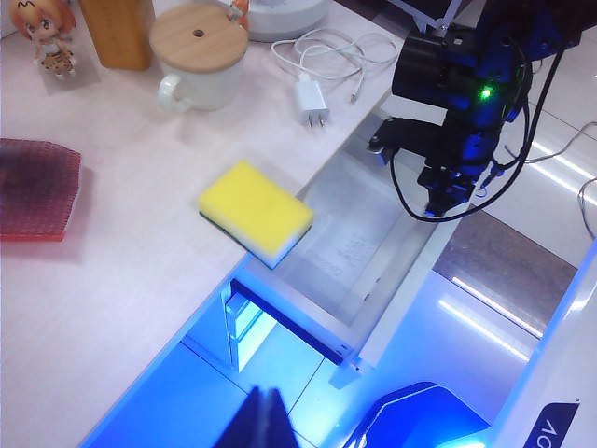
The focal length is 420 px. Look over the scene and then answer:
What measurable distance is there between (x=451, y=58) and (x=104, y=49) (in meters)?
0.396

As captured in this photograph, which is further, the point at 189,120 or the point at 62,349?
the point at 189,120

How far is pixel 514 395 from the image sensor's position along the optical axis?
42.3 centimetres

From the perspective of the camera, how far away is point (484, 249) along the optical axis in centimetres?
137.0

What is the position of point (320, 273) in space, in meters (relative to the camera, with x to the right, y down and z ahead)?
(0.020, 0.070, 0.622)

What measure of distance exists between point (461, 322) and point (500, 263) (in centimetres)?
25.7

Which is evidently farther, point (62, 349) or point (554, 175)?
point (554, 175)

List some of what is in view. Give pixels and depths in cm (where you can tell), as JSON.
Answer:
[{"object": "drawer", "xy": [399, 280]}, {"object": "handwritten sheet", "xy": [350, 246], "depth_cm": 64.9}, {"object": "cleaning sponge", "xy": [255, 210], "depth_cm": 42.9}]

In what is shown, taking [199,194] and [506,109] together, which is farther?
[199,194]

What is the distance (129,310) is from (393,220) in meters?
0.425

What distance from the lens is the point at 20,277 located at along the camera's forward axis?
39.8 centimetres

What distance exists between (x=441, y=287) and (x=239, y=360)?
0.666 metres

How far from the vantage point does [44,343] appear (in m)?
0.374

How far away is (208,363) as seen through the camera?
1.105m

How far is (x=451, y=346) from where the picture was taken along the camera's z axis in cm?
120.0

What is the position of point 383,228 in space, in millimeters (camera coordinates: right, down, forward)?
(123, 5, 672)

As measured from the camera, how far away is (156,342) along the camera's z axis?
15.26 inches

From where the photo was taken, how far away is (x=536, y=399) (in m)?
0.408
